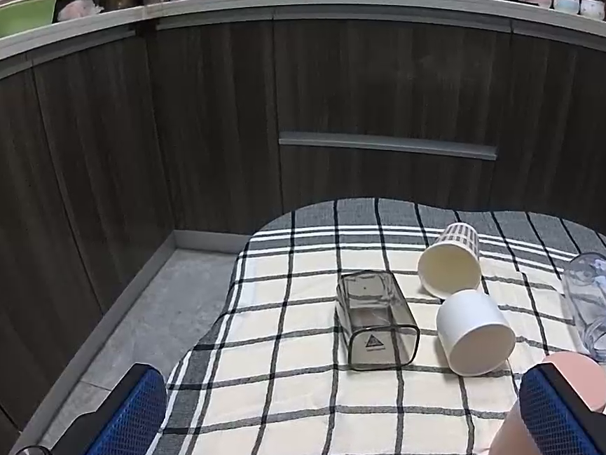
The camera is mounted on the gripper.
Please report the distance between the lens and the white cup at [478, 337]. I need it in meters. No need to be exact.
I'd estimate 0.37 m.

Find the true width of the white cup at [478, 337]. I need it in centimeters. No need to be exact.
I'd say 6 cm.

